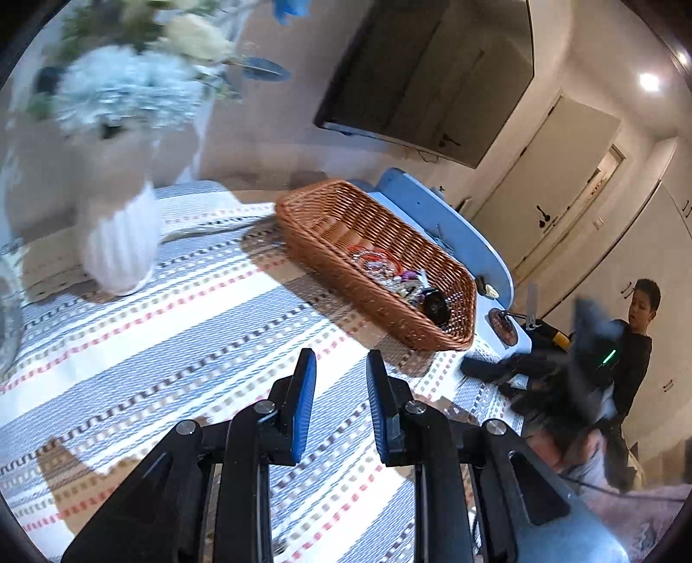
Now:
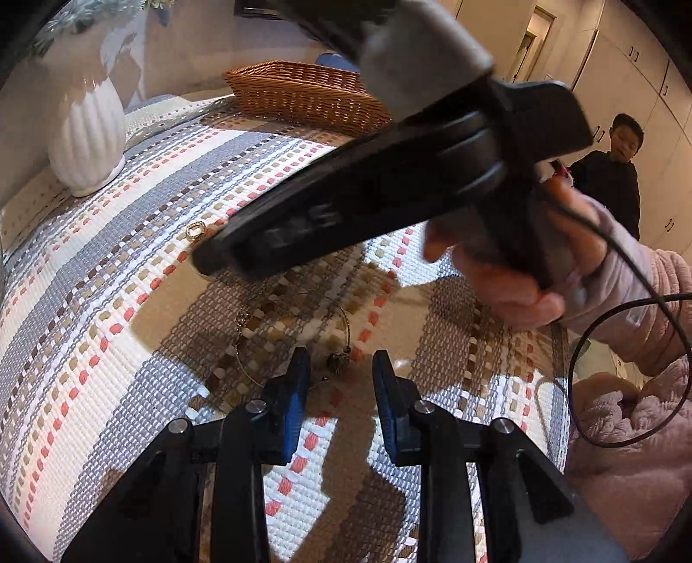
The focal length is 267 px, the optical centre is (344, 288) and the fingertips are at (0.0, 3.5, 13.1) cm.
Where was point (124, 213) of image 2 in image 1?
[144, 356]
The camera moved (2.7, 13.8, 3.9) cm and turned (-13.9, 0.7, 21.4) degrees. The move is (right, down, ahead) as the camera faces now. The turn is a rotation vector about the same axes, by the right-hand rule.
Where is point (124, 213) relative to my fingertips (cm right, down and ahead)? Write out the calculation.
Match in image 1: (144, 356)
Lens distortion: too large to triangulate
Depth: about 15.6 cm
Right of the camera: about -18.0 cm
Down from the camera: about -6.1 cm
Offset = (right, down, depth) - fingertips = (-18.0, -6.1, 15.6) - (0.0, 3.5, 13.1) = (-18.0, -9.6, 2.5) cm
If I closed now, would that point be between the fingertips? no
